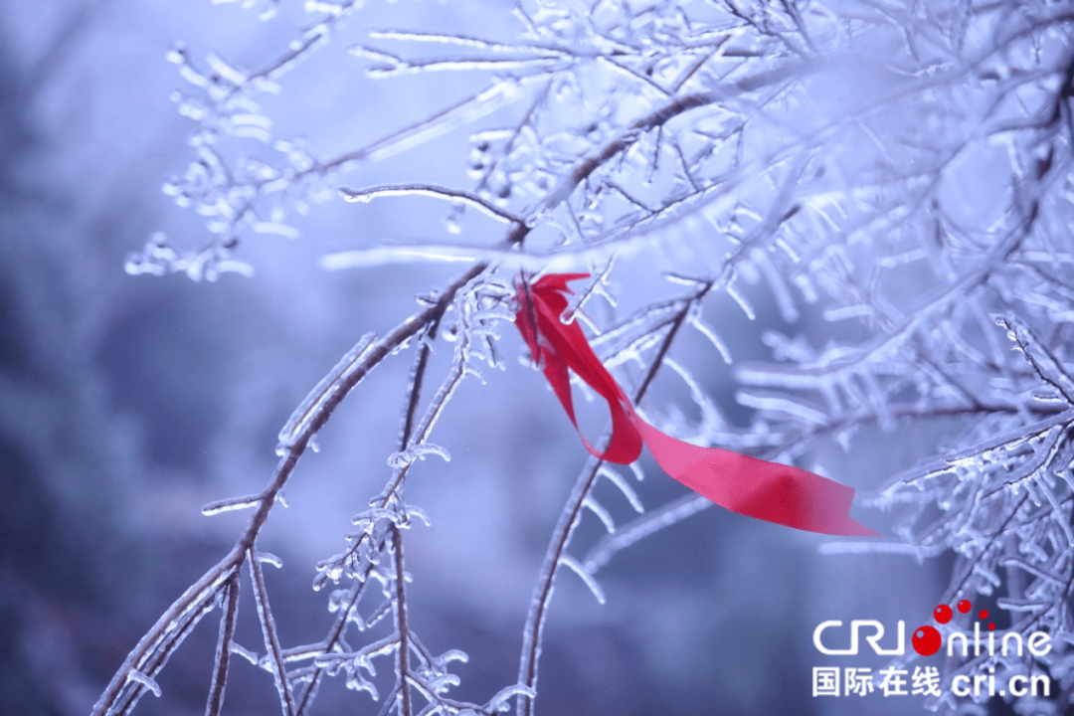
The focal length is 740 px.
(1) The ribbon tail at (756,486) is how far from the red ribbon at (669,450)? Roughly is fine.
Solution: 39 millimeters.
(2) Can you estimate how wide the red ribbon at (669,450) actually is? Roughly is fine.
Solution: 22 millimeters.
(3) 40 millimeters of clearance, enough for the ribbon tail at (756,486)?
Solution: Yes.
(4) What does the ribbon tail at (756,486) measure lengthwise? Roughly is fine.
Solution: 108 millimeters.
